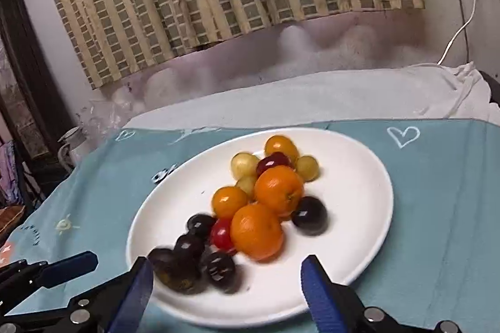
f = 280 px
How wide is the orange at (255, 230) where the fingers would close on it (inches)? About 1.6 inches
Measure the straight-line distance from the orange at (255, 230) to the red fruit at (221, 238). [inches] About 1.5 inches
